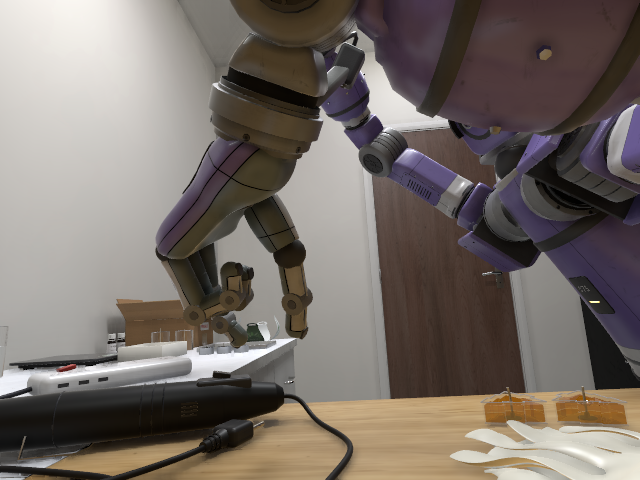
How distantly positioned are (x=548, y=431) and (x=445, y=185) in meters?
0.699

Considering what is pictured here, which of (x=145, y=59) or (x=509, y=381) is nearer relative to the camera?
(x=145, y=59)

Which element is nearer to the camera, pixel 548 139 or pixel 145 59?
pixel 548 139

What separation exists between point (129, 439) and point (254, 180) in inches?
9.76

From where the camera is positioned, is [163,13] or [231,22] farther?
[231,22]

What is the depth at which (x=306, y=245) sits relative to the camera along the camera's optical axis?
2.608 metres

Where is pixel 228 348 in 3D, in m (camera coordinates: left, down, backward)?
(0.239, 0.283, -1.058)

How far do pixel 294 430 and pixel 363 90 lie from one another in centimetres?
75.6

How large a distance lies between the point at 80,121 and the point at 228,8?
55.17 inches

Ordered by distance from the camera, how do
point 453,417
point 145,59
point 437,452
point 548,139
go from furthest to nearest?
point 145,59 > point 548,139 > point 453,417 > point 437,452

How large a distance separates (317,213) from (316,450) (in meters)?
2.386

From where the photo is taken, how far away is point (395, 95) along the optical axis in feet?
8.982

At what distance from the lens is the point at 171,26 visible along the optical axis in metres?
2.145

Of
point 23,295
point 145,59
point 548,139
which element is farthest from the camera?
point 145,59

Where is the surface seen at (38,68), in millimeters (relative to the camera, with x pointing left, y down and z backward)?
(804, -490, -1159)

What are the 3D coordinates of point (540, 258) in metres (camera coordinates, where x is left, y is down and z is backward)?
(-1.351, 0.113, -2.484)

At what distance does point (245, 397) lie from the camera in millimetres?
340

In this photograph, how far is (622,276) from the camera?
608 mm

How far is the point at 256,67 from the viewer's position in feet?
0.657

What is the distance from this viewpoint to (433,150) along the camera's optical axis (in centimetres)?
265.4

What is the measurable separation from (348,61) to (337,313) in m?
2.313

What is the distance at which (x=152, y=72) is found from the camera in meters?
1.883

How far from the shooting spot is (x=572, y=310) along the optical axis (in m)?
2.419
